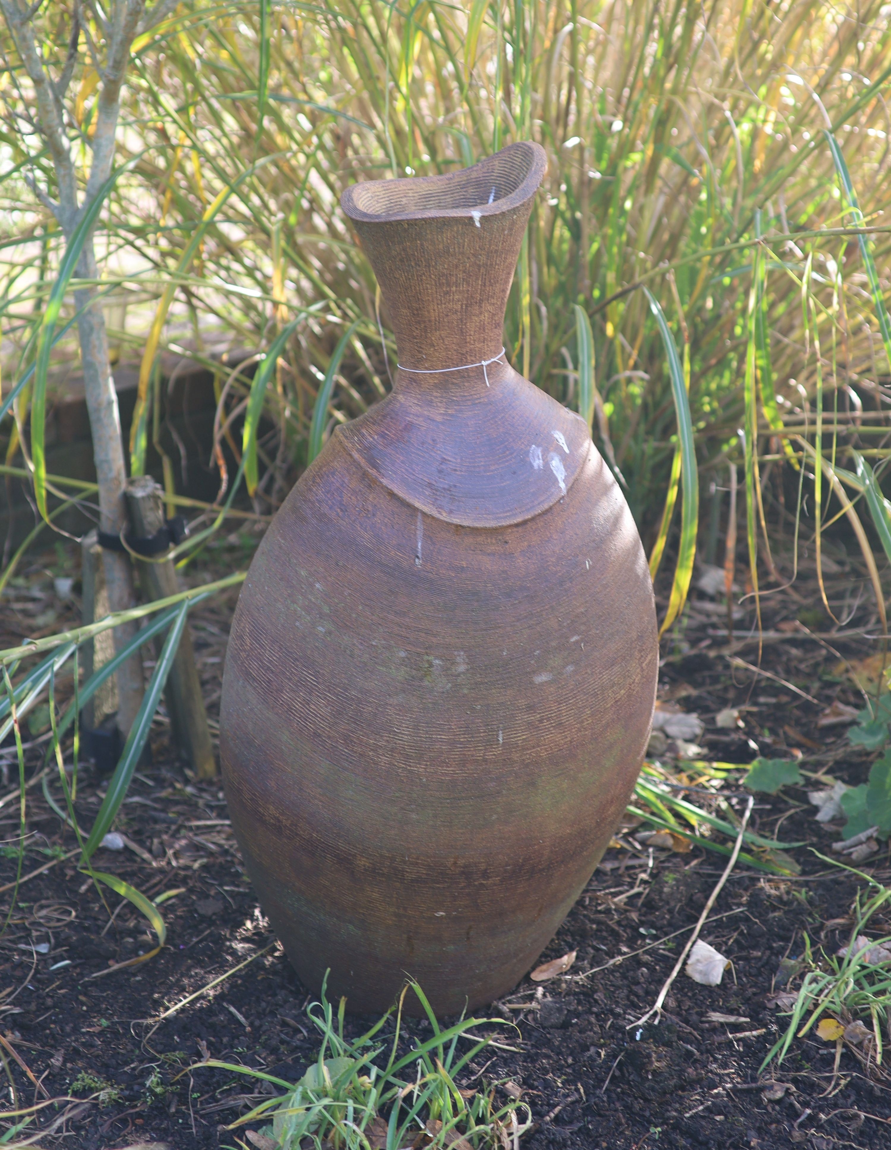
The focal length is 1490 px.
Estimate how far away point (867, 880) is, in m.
1.721
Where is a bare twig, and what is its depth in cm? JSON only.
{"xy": [699, 924], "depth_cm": 165.5}
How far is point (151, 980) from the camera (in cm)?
158.2
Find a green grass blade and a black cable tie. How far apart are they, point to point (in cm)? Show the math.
Green grass blade: at (48, 332), depth: about 147.2 cm
Black cable tie: at (148, 542), depth: about 182.0 cm
Offset in the image plane: about 20.1 cm
Depth offset = 182.0 - 147.2 = 34.8 cm
Total distance = sqrt(offset in the image plane^2 + depth offset^2) = sqrt(20.1^2 + 34.8^2) = 40.2 cm
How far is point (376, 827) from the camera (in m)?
1.384
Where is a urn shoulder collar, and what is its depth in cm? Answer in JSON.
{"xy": [472, 449], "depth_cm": 140.2}
